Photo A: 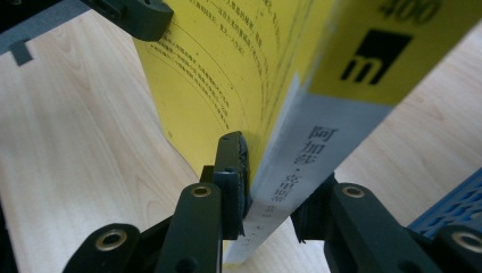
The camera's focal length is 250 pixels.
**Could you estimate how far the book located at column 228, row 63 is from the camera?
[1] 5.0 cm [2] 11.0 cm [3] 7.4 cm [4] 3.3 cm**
[2]

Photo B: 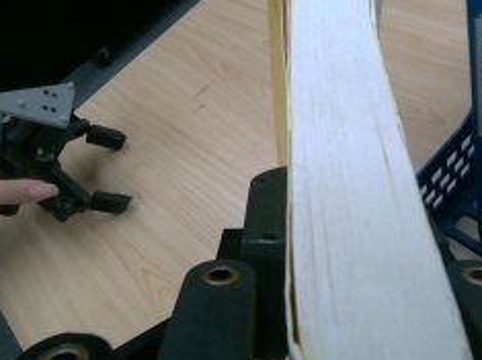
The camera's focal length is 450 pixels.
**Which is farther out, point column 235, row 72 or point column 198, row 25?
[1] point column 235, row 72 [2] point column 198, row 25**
[2]

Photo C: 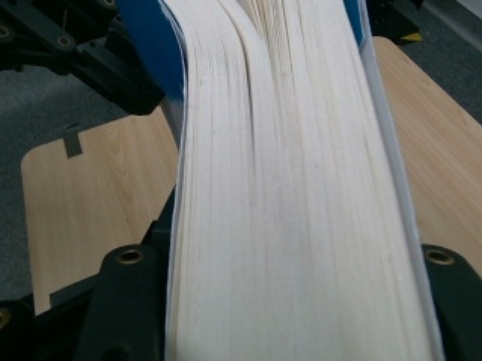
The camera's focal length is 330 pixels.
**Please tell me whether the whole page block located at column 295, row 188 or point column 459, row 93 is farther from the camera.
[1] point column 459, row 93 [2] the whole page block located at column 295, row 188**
[1]

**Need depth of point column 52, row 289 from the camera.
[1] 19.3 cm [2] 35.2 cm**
[2]

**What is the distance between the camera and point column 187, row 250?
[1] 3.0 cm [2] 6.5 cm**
[2]

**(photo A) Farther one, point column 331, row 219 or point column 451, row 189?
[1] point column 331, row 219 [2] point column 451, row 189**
[2]

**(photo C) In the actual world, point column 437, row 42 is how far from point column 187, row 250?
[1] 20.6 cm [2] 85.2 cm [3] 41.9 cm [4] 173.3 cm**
[4]

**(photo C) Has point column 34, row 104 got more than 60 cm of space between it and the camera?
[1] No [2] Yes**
[2]

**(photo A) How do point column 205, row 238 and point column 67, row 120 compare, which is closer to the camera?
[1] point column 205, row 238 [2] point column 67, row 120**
[1]

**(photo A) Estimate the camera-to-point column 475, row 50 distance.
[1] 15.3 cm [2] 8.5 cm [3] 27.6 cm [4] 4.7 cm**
[3]

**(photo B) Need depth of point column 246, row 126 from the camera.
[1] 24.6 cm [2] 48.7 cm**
[2]

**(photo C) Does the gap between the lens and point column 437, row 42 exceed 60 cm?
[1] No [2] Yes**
[2]

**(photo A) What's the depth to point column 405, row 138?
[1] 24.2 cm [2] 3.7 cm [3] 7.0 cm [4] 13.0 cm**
[1]

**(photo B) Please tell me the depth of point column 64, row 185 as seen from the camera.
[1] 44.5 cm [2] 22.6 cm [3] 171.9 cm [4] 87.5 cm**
[1]

